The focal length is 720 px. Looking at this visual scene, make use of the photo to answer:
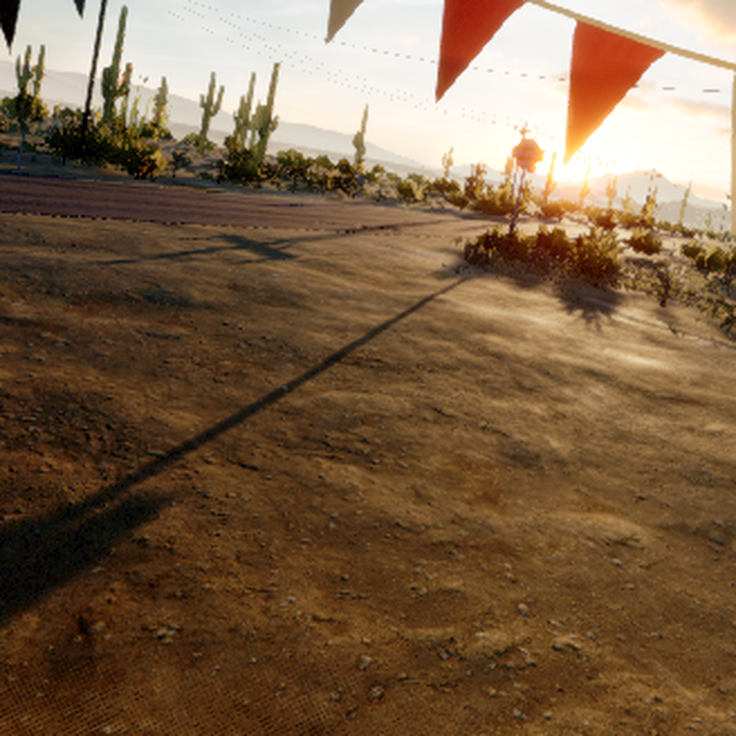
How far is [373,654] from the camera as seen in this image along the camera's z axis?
5.27m

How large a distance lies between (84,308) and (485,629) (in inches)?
337

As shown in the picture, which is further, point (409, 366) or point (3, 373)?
point (409, 366)

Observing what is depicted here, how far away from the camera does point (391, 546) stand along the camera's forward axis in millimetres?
6613

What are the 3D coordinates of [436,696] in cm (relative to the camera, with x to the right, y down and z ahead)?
(49, 204, 494)

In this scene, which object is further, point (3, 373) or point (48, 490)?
point (3, 373)

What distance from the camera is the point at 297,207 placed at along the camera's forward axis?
31630mm

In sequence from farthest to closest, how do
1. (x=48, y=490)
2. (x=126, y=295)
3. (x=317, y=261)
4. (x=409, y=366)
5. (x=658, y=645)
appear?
(x=317, y=261)
(x=126, y=295)
(x=409, y=366)
(x=48, y=490)
(x=658, y=645)

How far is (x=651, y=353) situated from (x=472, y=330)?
438 centimetres

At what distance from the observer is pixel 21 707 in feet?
15.2

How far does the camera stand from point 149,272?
14.3 meters

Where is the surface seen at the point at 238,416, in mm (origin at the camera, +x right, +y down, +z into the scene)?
(-1392, 482, 8869)

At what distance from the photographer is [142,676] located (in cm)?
490

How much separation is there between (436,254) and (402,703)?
21.2 metres

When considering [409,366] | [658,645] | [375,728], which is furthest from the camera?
[409,366]

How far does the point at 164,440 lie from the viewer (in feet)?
26.1

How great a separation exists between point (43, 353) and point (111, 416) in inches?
84.4

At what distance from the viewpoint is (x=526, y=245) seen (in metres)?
26.2

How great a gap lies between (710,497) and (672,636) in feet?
10.3

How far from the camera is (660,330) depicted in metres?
18.5

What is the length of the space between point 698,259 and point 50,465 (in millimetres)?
41610

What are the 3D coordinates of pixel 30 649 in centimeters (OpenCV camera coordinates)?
(-192, 160, 504)

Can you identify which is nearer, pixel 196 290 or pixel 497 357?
pixel 497 357
